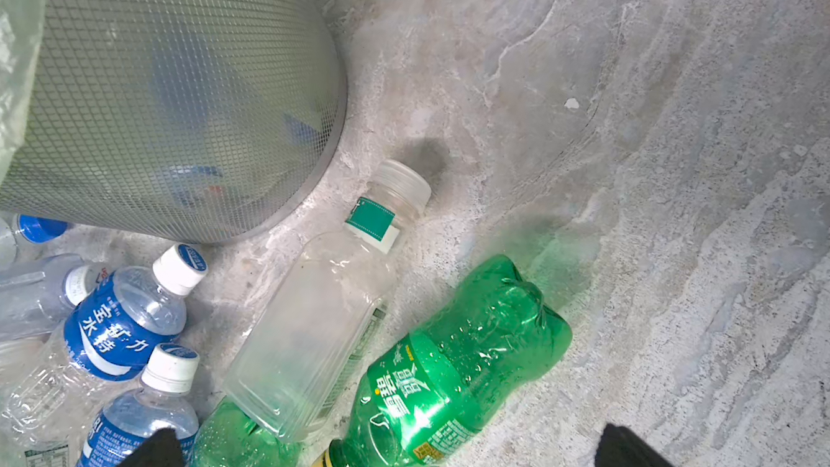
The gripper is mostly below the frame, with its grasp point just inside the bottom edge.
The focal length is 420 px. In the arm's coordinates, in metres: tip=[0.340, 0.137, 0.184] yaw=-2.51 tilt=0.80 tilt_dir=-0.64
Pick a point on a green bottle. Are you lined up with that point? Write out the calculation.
Green bottle: at (430, 395)
Spot straight below the gripper: (453, 393)
Error right in the image ≈ -0.011 m
Error up in the image ≈ -0.001 m
Image right, in the arm's axes = (cos(yaw), sin(yaw)) = (cos(-2.51), sin(-2.51)) = (-0.807, -0.590)
Image up, in the arm's axes = (-sin(yaw), cos(yaw)) = (0.590, -0.807)
Move = error right × image right + error up × image up = -0.011 × (-0.807, -0.590) + (-0.001) × (0.590, -0.807) = (0.008, 0.007) m
Target = tip + move = (0.340, 0.137) + (0.008, 0.007) = (0.348, 0.144) m
Distance to move = √(0.008² + 0.007²) = 0.011 m
Lined up (within 0.02 m)? 0.011 < 0.02, so yes
